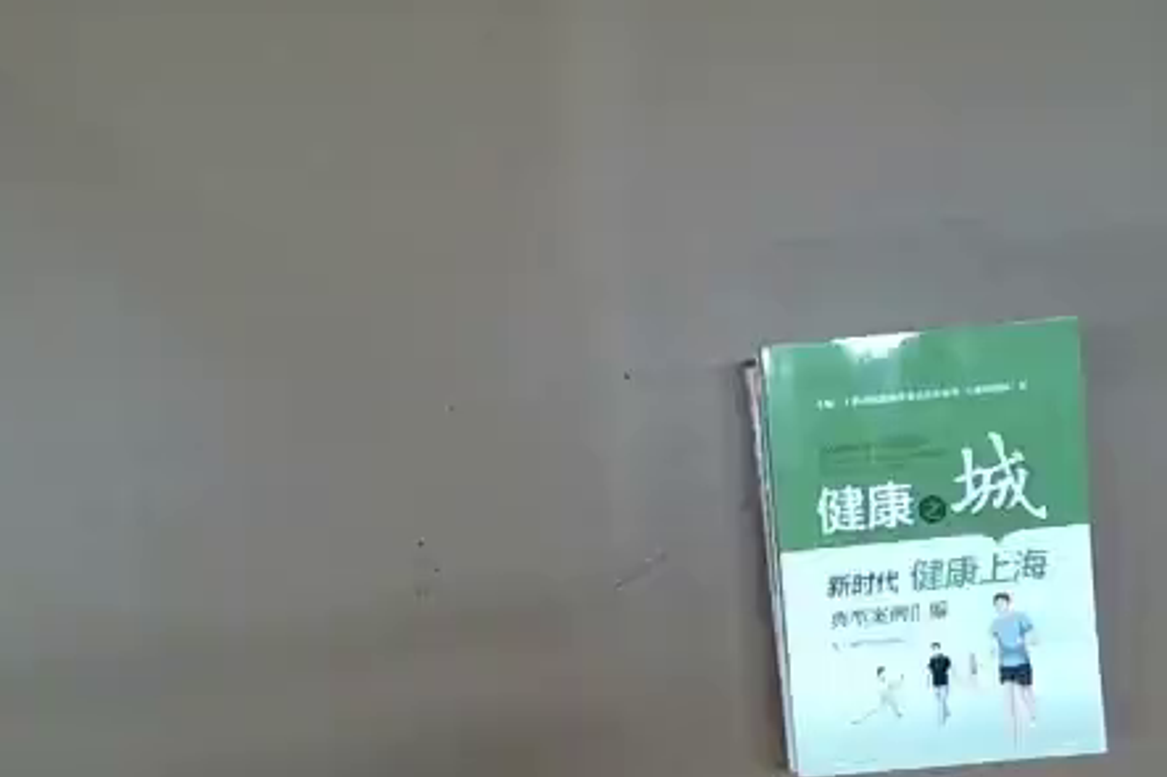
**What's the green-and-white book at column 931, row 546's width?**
18.0 centimeters

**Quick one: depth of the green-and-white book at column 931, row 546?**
55.8 centimeters

